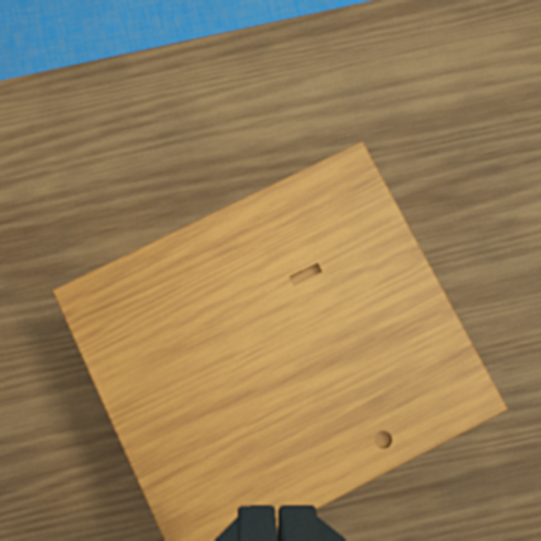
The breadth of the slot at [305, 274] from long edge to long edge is 4 millimeters.
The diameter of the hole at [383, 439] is 7 millimeters.
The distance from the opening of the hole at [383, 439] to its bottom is 4 millimeters.
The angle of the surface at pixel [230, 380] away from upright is 90°.
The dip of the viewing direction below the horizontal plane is 82°.
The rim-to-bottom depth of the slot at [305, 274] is 4 millimeters.
